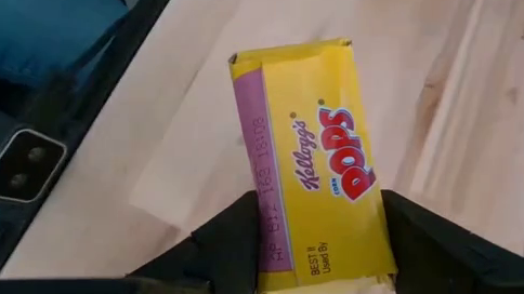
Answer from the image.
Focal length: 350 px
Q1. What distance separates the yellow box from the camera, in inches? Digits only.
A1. 3.4

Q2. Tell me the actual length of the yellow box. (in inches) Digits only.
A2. 2.6

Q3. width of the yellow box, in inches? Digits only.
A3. 1.3

